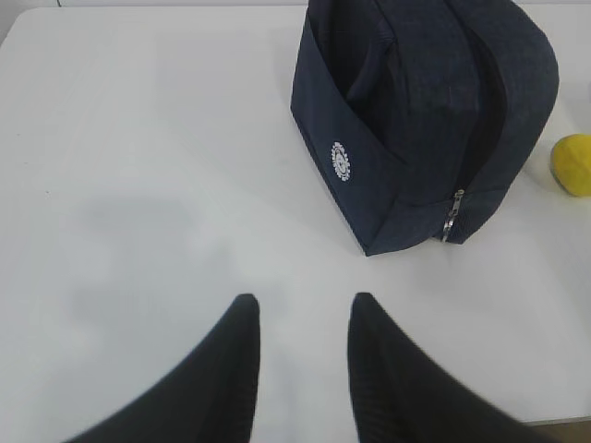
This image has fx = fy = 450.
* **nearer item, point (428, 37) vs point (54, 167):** point (428, 37)
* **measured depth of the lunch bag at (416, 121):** 262 millimeters
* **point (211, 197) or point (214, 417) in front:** point (214, 417)
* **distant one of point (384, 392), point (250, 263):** point (250, 263)
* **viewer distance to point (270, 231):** 384 millimeters
